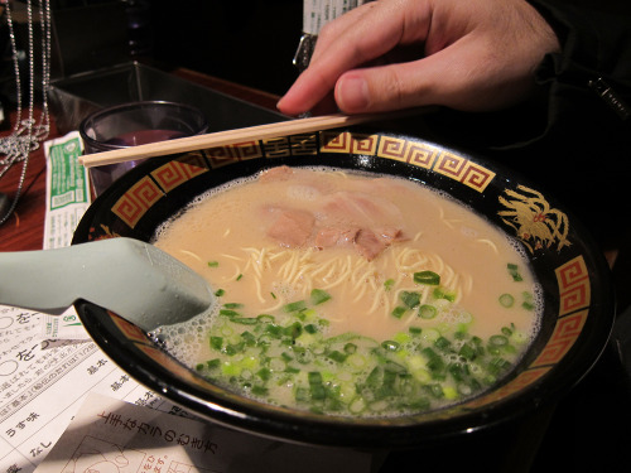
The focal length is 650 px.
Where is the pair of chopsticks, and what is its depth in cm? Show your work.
Position in the image: (235, 138)
Opposite edges: (78, 160), (417, 110)
Apparent size = sqrt((417 - 78)**2 + (160 - 110)**2) = 343 px
True size ~ 15.9 cm
Depth = focal length * true size / apparent size = 650 * 15.9 / 343 = 30.1 cm
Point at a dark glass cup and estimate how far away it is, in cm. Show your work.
Position in the image: (135, 133)
Opposite edges: (83, 153), (197, 109)
Apparent size = sqrt((197 - 83)**2 + (153 - 109)**2) = 122 px
True size ~ 6.8 cm
Depth = focal length * true size / apparent size = 650 * 6.8 / 122 = 36.2 cm
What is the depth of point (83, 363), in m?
0.264
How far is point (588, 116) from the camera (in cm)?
33.8
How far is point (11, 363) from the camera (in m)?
0.262
